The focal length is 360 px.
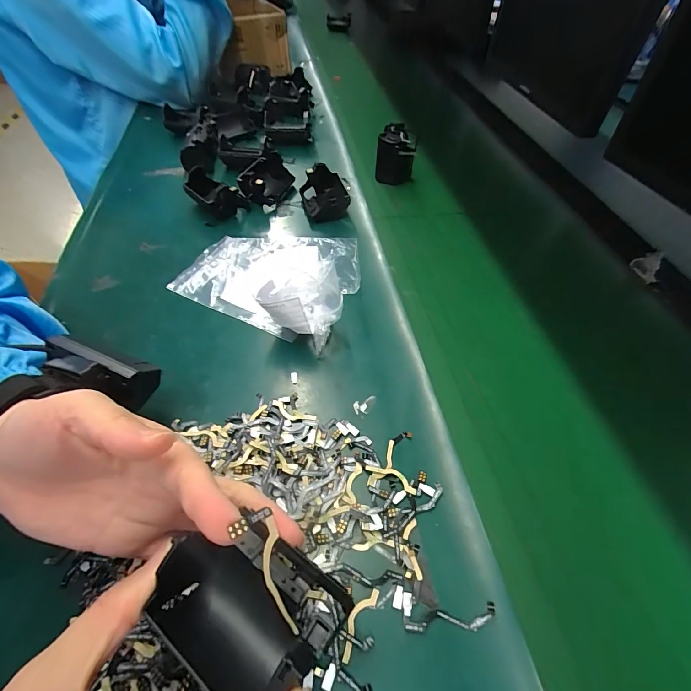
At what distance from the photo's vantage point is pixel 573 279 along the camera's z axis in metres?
0.491

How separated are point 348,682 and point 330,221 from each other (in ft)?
1.399

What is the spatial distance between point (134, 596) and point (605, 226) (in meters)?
0.590

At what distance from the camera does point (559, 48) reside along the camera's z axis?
75.8cm

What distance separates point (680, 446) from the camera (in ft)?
1.236

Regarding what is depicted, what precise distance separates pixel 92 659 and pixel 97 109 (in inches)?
35.97

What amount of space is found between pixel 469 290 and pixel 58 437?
36.3 centimetres

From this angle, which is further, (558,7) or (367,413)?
(558,7)

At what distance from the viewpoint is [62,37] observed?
0.606m

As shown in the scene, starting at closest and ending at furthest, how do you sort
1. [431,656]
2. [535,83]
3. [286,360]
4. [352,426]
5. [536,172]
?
[431,656] → [352,426] → [286,360] → [536,172] → [535,83]

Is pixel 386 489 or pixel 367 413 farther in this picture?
pixel 367 413

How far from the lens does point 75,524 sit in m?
0.184

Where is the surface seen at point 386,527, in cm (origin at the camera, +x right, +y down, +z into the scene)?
(2.7, 11.8, 23.3)

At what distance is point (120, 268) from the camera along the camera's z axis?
0.399m

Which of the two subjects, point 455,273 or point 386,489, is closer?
point 386,489

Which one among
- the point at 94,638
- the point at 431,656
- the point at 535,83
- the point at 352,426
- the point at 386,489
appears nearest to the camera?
the point at 94,638

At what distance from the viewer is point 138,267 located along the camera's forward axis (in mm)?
400

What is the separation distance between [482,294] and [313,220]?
8.72 inches

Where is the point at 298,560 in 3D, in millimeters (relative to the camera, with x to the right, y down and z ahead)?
(-22, 98, 163)

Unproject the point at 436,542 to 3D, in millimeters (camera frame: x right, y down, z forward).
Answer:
(59, 127, 230)

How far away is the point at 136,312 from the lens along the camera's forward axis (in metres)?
0.355

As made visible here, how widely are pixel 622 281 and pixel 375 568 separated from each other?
0.450m

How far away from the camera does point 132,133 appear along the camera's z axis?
0.602m
